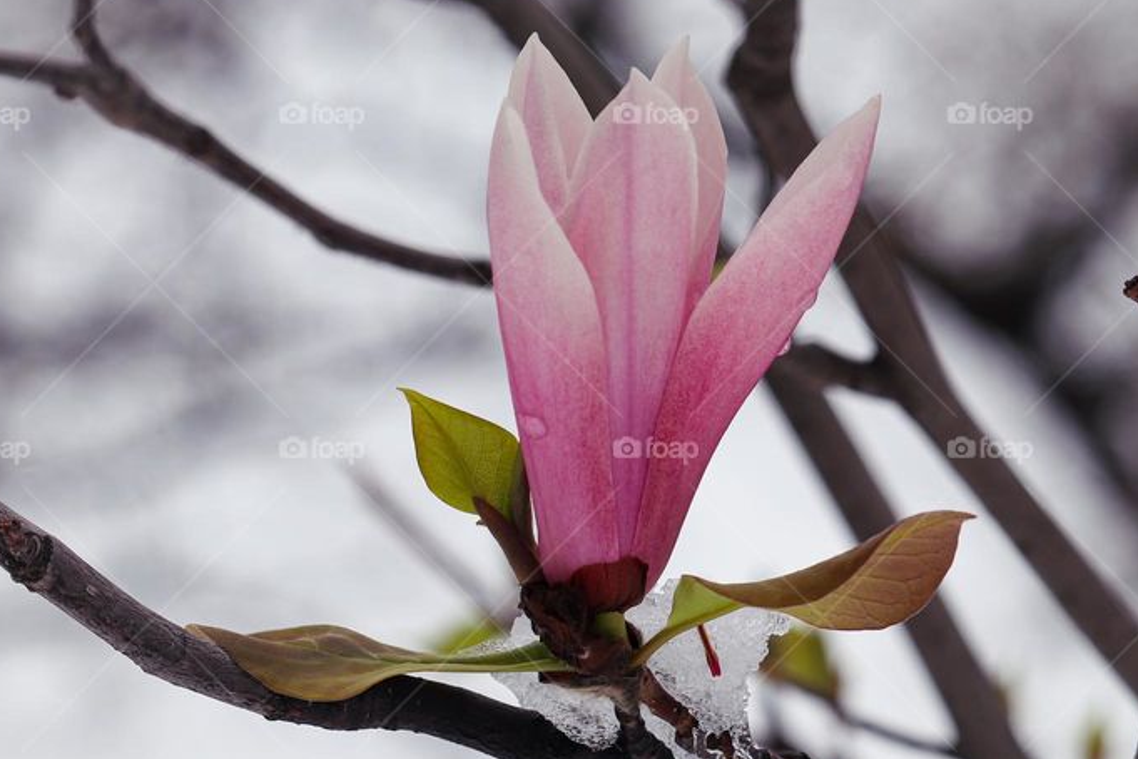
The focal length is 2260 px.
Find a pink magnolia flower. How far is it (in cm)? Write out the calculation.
Position in the image: (640, 298)
Opposite edges: (595, 599), (680, 42)
Size in pixels = √((680 − 595)² + (599 − 42)²) = 563 px
Physical size ≈ 8.7 cm
Distance from the camera = focal length × physical size ÷ size in pixels = 2260 × 8.7 ÷ 563 = 34.9 cm
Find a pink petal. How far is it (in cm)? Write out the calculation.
Position in the image: (749, 323)
Opposite edges: (629, 550), (876, 99)
Size in pixels = √((876 − 629)² + (550 − 99)²) = 514 px
Physical size ≈ 7.9 cm
Distance from the camera = focal length × physical size ÷ size in pixels = 2260 × 7.9 ÷ 514 = 34.7 cm
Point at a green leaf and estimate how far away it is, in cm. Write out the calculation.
Position in the image: (355, 659)
Opposite edges: (191, 632), (569, 669)
Size in pixels = √((569 − 191)² + (669 − 632)²) = 380 px
Physical size ≈ 5.7 cm
Distance from the camera = focal length × physical size ÷ size in pixels = 2260 × 5.7 ÷ 380 = 33.9 cm
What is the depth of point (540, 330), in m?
0.344
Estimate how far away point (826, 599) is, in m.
0.336
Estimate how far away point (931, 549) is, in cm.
34.0
